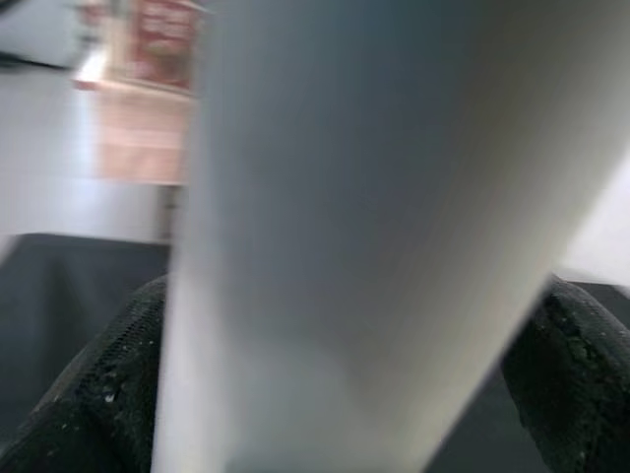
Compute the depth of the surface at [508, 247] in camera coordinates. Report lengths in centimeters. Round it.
5 cm.

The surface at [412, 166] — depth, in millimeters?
44 mm.

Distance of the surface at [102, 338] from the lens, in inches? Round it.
3 in.

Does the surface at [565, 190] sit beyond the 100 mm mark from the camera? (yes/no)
No.

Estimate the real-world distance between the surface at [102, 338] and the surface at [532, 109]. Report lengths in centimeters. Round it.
7 cm.

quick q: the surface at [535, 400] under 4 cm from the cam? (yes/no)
No.

